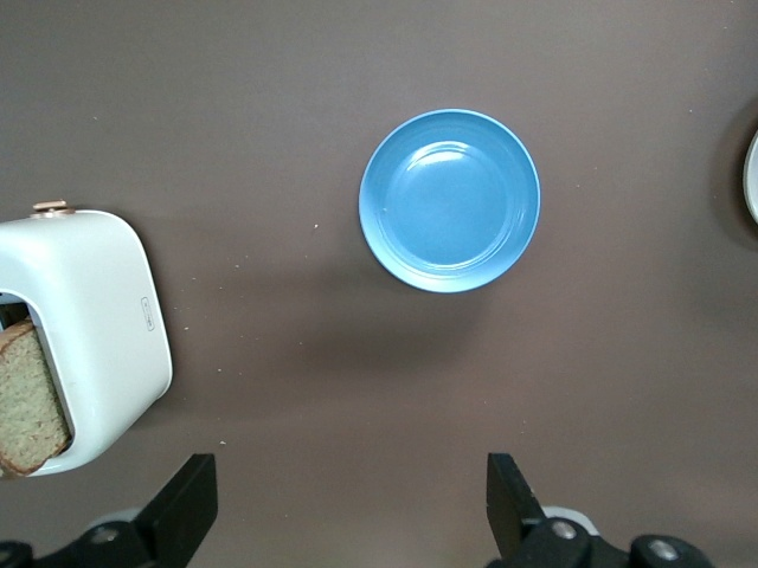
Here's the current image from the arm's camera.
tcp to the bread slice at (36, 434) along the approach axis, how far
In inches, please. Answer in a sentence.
Ignoring sideways offset, the bread slice at (36, 434) is ahead of the fingertips along the gripper's axis by 7.8 in.
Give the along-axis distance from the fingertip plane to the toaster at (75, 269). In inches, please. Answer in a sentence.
Depth-wise, along the approach, the toaster at (75, 269) lies in front of the fingers by 9.2 in.
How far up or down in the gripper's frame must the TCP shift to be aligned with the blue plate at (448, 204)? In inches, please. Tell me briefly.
Go 5.0 in up.
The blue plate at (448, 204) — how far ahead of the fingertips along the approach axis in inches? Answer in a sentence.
The along-axis distance from the fingertips to the blue plate at (448, 204) works out to 14.5 in.
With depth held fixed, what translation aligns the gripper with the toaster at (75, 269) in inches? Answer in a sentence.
Aiming the tool tip at the toaster at (75, 269) without moving forward requires 10.1 in to the left and 2.3 in up.
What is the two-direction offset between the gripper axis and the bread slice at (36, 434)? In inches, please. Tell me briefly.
Go 10.7 in to the left and 2.9 in down.
